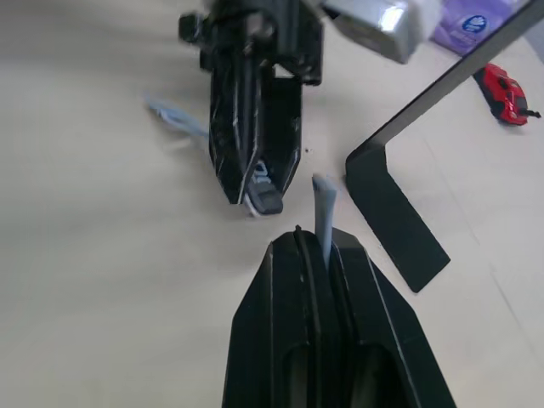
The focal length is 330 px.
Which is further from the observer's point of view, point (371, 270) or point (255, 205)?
point (255, 205)

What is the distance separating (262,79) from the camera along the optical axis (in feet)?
0.56

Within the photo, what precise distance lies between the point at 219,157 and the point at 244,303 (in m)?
0.11

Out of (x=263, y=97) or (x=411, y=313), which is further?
(x=263, y=97)

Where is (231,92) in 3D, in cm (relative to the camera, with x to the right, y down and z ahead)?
(-2.0, -5.2, 15.8)

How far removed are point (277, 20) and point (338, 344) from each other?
137 millimetres

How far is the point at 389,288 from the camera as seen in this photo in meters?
0.07

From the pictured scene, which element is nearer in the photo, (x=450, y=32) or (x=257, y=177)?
(x=257, y=177)

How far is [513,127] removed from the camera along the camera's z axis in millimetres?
419

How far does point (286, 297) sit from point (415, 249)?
0.22 metres

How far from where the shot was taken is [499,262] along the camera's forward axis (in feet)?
0.96

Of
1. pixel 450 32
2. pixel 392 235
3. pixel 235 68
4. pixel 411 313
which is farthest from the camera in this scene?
pixel 450 32

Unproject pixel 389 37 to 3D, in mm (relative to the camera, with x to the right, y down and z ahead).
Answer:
(50, -70, 141)

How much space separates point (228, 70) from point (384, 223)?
165 mm

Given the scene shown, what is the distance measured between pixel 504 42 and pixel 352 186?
0.13m

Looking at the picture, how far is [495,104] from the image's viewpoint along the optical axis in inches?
16.01

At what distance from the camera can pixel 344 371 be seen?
0.199ft

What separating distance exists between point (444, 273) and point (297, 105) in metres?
0.18

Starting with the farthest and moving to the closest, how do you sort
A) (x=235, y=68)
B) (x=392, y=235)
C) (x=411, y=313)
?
(x=392, y=235), (x=235, y=68), (x=411, y=313)

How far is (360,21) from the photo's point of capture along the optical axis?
0.475 feet

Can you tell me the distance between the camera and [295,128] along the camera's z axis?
195mm

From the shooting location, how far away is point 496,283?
0.922 feet

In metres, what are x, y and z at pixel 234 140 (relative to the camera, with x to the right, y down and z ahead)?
(-0.018, -0.029, 0.159)
